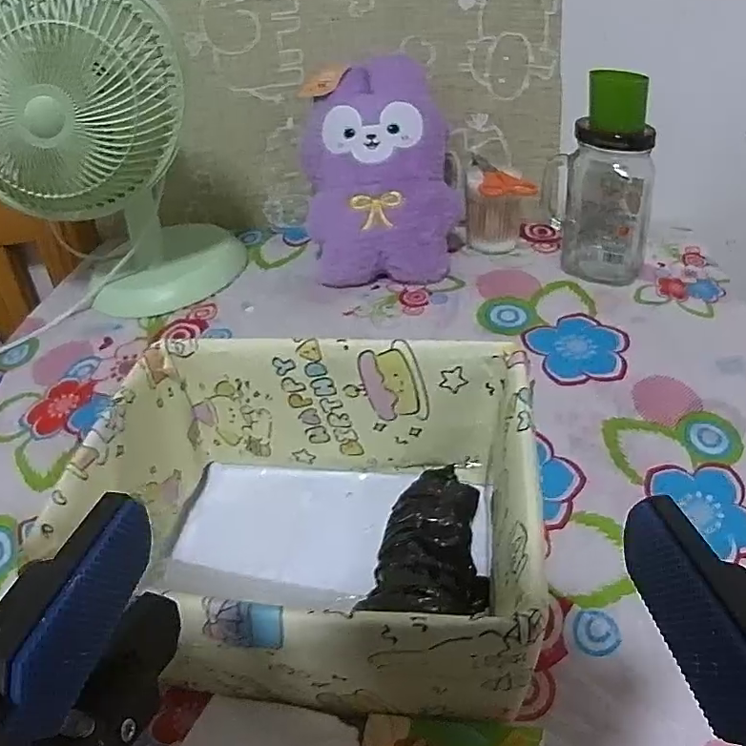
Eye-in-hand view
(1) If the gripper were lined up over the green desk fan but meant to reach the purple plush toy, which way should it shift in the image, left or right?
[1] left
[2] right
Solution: 2
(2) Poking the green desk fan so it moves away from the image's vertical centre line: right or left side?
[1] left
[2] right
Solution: 2
